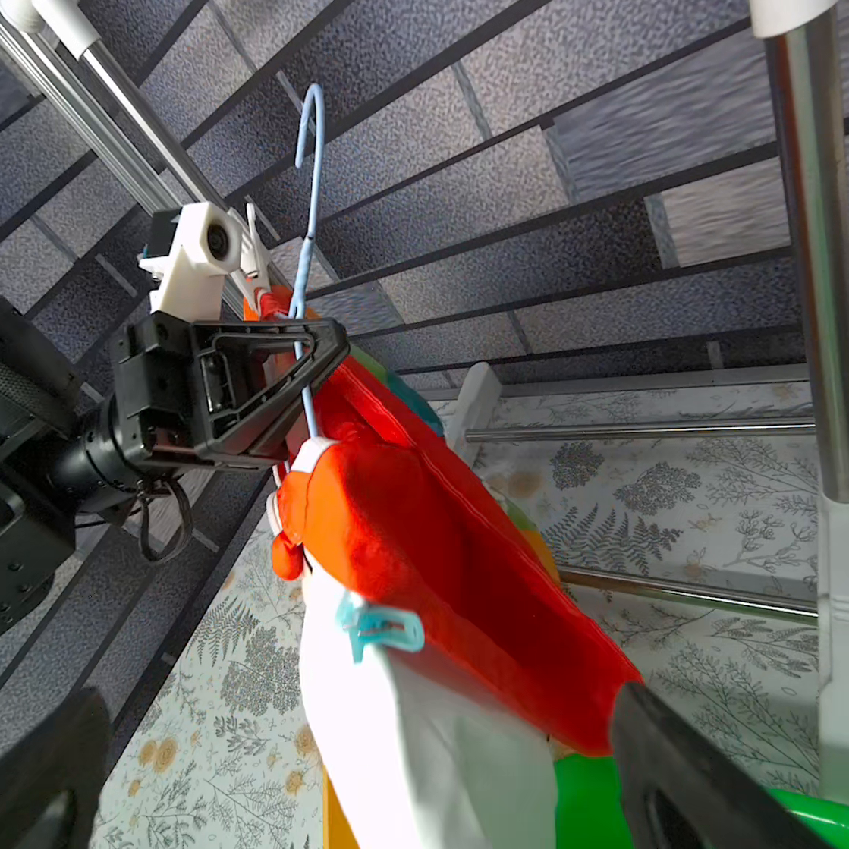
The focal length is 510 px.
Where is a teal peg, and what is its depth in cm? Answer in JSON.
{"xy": [378, 629], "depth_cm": 21.5}
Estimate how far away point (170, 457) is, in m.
0.25
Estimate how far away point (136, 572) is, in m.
0.79
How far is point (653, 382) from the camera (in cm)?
58.8
